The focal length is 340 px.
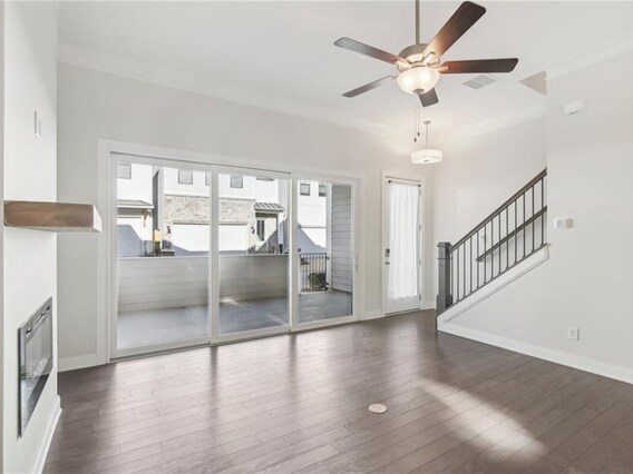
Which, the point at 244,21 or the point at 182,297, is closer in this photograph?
the point at 244,21

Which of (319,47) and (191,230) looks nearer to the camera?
(319,47)

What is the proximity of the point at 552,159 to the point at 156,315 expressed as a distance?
5685 mm

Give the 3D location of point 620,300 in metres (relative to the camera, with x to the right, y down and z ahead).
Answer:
(3.04, 0.64, 3.36)

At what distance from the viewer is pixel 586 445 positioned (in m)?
2.28

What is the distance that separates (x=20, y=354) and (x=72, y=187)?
2.60 meters

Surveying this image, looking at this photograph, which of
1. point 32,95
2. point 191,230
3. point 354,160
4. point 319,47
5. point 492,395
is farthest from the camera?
point 354,160

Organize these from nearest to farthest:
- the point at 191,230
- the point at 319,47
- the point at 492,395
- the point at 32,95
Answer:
1. the point at 32,95
2. the point at 492,395
3. the point at 319,47
4. the point at 191,230

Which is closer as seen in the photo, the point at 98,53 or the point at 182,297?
the point at 98,53

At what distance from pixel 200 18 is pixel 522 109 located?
4.67m

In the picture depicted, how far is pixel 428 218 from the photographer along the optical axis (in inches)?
263

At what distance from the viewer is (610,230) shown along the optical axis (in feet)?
11.2

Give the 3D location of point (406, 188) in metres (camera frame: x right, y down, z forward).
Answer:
(1.68, -0.91, 6.40)

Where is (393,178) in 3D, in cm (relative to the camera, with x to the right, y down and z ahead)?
(141, -106, 620)

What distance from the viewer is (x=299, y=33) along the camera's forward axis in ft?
11.2

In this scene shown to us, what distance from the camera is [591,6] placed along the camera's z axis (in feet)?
9.54

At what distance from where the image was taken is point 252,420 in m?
2.67

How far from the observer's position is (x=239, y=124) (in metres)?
4.71

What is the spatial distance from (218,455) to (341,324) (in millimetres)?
3435

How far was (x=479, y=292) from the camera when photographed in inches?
183

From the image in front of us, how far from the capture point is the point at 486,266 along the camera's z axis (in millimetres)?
5816

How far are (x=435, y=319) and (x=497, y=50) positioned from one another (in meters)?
3.85

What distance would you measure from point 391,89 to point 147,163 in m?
3.23
